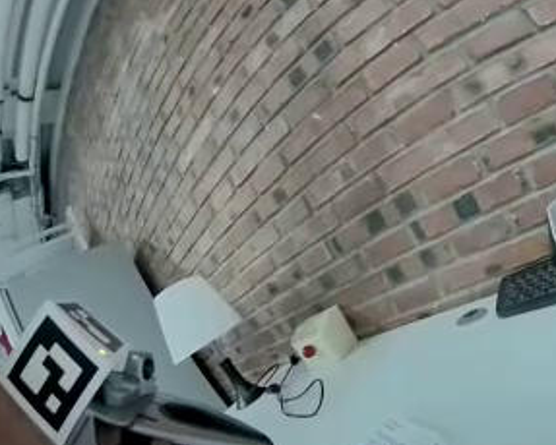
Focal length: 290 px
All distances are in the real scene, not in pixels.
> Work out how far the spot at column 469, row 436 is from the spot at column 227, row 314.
663 mm
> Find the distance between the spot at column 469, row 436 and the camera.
169 mm
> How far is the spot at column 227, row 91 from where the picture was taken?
798 mm
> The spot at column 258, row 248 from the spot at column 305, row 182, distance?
246 mm
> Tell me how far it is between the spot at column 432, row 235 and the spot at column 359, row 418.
361 mm
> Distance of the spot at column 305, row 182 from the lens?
686 mm
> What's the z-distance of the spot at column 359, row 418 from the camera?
324 mm
